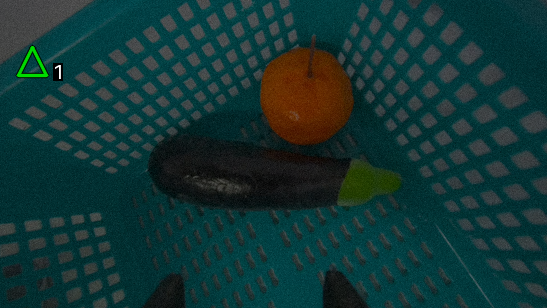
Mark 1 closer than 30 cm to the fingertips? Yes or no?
yes
